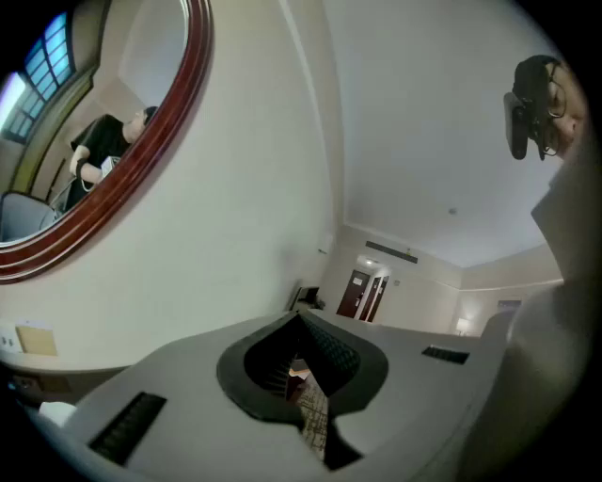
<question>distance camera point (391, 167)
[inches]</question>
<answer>47.2 inches</answer>
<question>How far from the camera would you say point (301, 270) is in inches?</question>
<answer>53.4 inches</answer>
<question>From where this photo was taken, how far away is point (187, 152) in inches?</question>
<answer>11.1 inches</answer>
